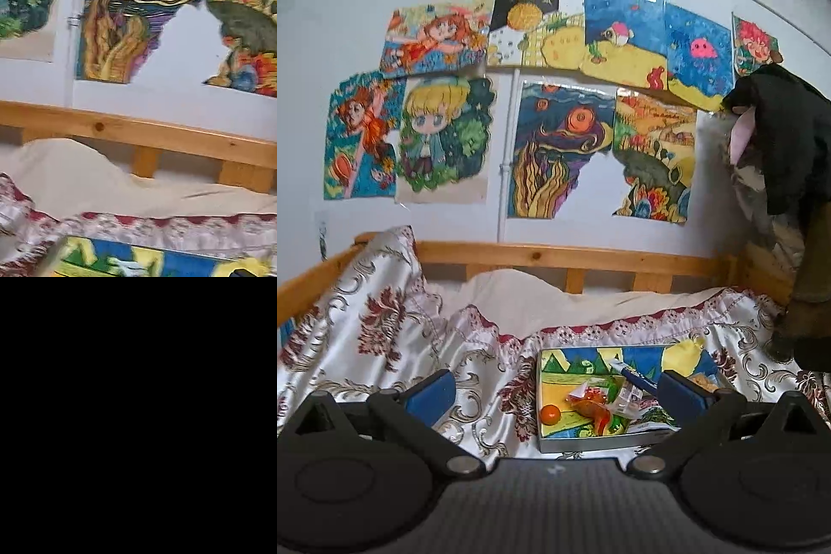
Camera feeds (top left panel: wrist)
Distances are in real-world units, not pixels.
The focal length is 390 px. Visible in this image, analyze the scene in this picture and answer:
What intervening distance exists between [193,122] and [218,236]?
277 millimetres

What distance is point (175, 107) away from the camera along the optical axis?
33.63 inches

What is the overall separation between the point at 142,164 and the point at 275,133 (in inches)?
12.12

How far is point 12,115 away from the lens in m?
0.838

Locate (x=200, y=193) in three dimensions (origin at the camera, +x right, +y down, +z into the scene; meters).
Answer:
(0.127, 0.110, 0.772)

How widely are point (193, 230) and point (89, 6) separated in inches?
20.31

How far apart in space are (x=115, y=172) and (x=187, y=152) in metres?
0.156

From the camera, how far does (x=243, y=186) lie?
0.807 metres

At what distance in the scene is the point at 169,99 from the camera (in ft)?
2.797

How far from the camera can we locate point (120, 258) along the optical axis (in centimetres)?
63.4

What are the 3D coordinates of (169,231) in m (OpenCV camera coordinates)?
(0.058, 0.168, 0.696)

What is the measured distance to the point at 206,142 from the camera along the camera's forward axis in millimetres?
801

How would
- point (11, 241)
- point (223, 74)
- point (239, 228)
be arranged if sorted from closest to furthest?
point (11, 241) < point (239, 228) < point (223, 74)

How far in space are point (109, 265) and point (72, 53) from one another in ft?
1.548

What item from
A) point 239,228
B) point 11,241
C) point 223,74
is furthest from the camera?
point 223,74

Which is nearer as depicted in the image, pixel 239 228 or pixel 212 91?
pixel 239 228

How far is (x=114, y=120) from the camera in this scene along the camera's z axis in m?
0.815

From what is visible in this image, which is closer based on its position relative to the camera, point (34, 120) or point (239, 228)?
point (239, 228)

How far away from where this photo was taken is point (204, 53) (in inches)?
32.15

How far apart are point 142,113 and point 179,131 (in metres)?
0.107

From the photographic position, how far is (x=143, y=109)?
2.836ft

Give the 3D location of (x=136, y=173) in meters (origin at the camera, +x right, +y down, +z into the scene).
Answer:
(-0.003, 0.075, 0.832)
